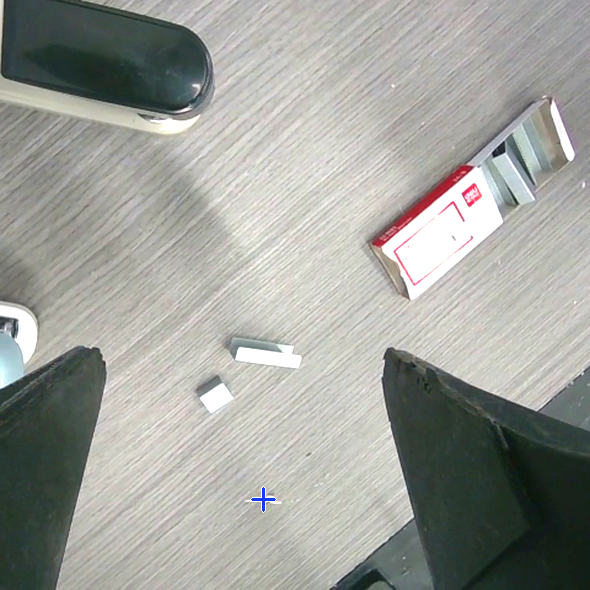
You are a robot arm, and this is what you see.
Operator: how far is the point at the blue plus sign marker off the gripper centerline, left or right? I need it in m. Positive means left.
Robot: -0.011
